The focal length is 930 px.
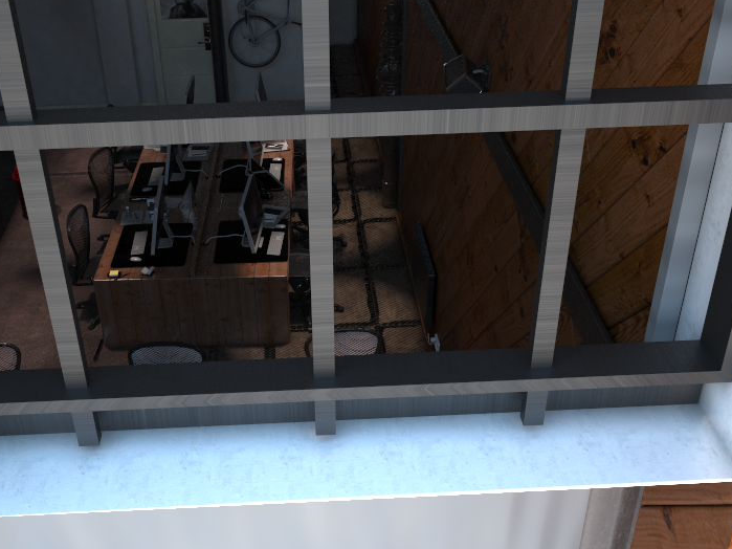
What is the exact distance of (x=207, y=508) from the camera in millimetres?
3318

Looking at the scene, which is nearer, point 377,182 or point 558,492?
point 558,492

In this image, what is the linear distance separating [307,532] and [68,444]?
3.49 ft

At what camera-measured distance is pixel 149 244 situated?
28.8ft

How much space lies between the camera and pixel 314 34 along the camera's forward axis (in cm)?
213

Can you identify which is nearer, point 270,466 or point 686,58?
point 270,466

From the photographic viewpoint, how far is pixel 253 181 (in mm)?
8807

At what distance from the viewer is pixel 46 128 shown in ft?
7.08

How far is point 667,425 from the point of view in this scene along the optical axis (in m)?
2.84

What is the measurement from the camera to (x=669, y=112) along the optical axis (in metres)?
2.28

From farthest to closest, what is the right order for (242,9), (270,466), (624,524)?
(242,9) > (624,524) > (270,466)

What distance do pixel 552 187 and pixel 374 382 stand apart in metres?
0.72

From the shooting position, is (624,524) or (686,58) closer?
(686,58)

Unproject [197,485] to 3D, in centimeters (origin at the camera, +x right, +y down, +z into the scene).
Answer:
(-48, 60, 259)

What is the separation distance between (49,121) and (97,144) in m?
0.12

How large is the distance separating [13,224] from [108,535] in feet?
26.8

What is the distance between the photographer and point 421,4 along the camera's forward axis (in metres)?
8.28

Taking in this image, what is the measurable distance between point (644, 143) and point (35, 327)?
699 cm

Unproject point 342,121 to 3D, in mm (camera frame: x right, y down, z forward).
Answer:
(-55, -361, 2216)

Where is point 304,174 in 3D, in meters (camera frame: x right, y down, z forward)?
(-0.79, -1.27, 11.91)

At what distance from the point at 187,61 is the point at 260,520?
11160 mm

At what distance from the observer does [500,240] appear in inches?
225

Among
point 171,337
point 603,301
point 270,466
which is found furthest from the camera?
point 171,337
